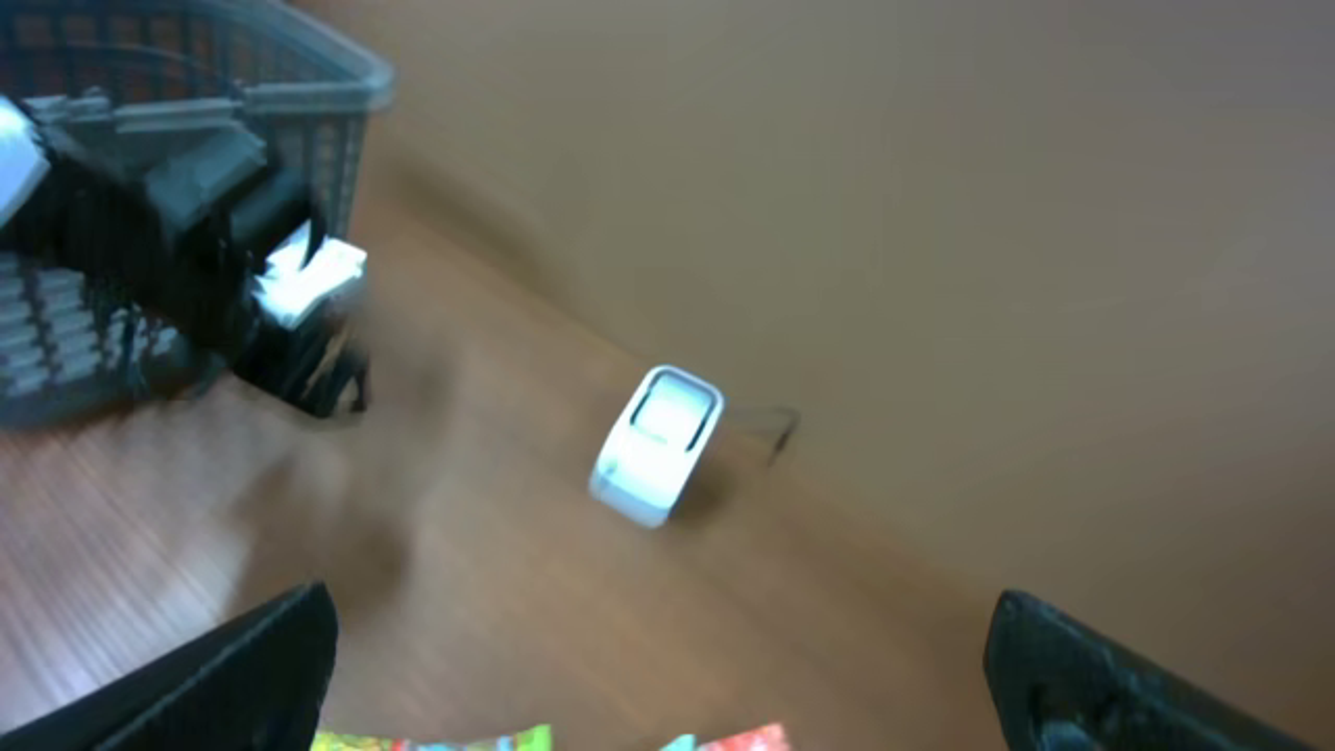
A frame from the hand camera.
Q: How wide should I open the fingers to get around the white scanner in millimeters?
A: 90 mm
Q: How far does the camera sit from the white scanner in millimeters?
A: 683 mm
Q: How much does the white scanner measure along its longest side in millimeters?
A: 163 mm
